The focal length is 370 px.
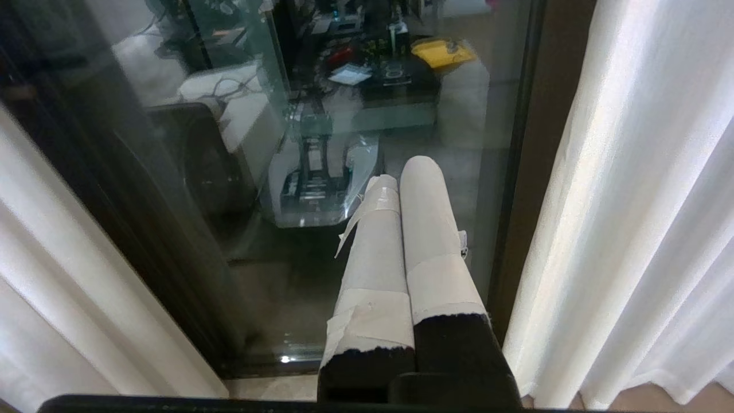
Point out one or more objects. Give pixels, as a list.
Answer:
- door glass [229,143]

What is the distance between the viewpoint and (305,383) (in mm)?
1217
